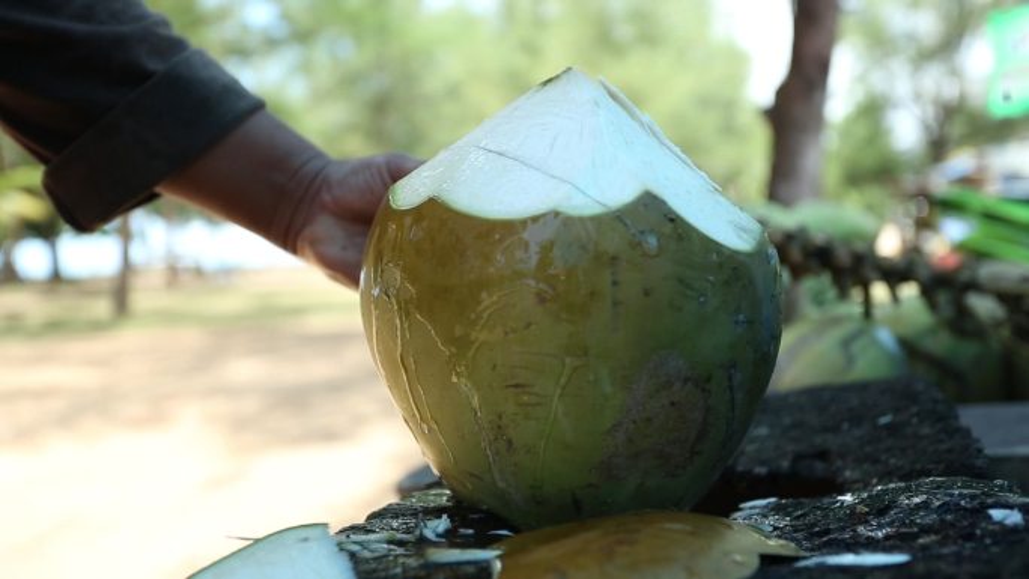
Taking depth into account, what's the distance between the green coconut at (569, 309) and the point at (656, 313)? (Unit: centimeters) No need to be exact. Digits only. 4
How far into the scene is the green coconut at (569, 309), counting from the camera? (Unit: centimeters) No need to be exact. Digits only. 62
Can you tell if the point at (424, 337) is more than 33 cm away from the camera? yep
